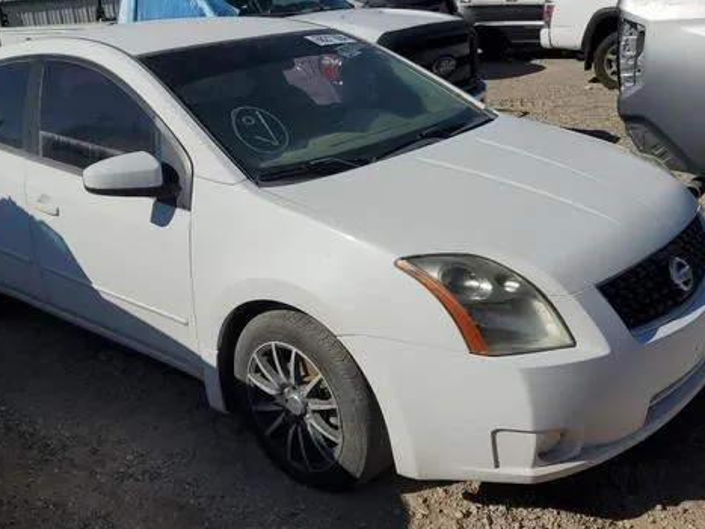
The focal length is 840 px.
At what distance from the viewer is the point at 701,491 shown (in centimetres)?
305

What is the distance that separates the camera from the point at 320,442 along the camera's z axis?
10.1ft

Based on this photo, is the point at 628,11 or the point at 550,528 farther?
the point at 628,11

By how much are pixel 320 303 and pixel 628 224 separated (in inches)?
43.6

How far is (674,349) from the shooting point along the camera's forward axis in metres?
2.79

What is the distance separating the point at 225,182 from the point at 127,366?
5.23ft

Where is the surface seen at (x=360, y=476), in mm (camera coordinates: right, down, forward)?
(26, 757, 2974)

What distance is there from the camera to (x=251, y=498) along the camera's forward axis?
3.20 meters

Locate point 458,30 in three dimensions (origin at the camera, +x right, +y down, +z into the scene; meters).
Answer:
(0.99, -2.18, 7.91)

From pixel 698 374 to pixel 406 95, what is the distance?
6.00 feet

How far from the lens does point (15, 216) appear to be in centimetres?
404

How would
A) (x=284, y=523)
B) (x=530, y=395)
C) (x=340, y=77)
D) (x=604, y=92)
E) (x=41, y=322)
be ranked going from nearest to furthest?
(x=530, y=395)
(x=284, y=523)
(x=340, y=77)
(x=41, y=322)
(x=604, y=92)

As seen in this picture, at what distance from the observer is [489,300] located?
264 centimetres

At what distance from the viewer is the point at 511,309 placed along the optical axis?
8.64ft

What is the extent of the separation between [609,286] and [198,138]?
1.62 meters

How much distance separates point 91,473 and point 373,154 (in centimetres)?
176

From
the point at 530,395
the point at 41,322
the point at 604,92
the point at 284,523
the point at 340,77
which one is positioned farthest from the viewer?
the point at 604,92

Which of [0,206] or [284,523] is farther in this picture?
[0,206]

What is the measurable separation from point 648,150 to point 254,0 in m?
5.37

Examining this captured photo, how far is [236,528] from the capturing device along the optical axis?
305 centimetres

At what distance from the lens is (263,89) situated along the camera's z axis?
3617 mm

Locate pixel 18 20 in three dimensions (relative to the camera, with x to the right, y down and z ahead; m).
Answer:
(-9.52, -6.95, 23.58)

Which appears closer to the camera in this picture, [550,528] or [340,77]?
[550,528]
